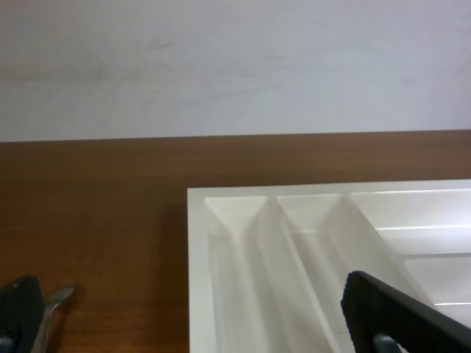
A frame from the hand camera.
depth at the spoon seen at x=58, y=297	29.1 cm
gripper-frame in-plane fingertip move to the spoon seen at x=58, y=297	Left by 12.6 cm, down by 15.5 cm
